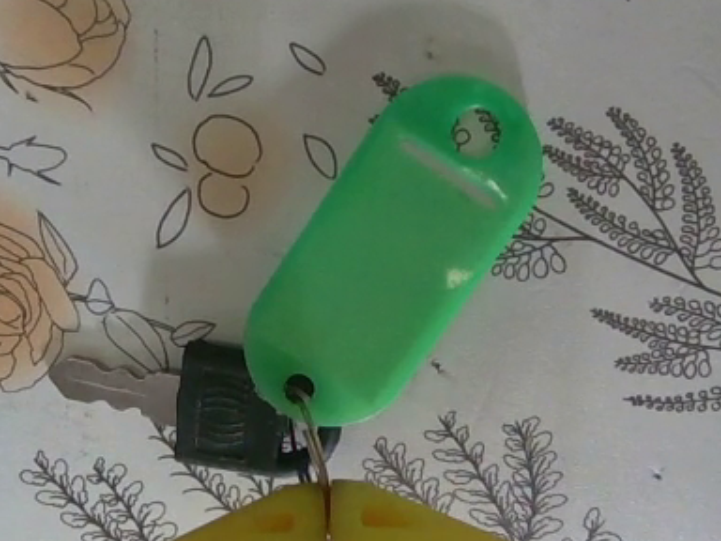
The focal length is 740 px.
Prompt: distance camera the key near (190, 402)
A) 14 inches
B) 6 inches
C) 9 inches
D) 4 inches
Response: D

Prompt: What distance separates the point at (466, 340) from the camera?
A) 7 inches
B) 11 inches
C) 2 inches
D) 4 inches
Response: D

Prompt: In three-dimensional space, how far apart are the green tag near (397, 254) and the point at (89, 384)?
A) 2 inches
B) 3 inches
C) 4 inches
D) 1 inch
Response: A

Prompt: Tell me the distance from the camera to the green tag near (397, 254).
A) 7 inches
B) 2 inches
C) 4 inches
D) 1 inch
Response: C

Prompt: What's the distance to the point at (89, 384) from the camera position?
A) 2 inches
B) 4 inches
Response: B

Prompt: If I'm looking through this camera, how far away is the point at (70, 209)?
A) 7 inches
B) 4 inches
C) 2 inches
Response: B

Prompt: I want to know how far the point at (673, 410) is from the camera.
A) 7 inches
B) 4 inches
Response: B

